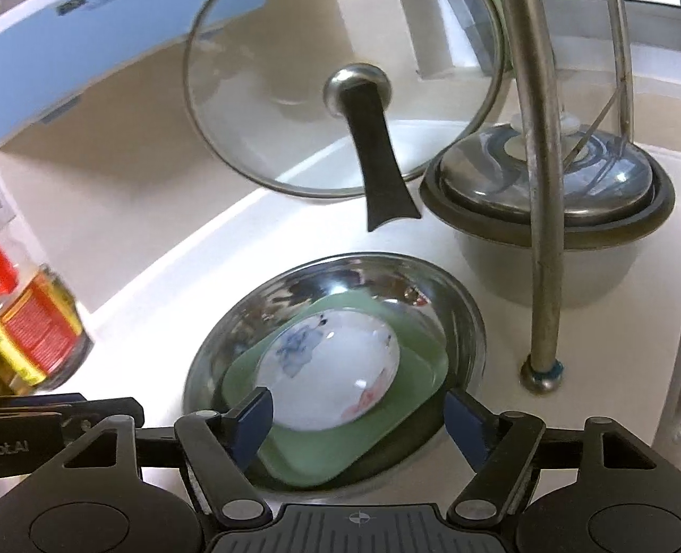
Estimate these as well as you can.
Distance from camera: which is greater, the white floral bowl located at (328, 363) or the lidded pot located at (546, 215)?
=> white floral bowl
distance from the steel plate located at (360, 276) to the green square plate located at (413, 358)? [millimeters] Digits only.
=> 90
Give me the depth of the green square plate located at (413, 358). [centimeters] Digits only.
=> 25
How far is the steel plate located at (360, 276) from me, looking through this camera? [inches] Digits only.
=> 12
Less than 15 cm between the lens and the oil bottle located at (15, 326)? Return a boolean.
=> false
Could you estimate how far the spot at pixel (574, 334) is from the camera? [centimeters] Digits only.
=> 24
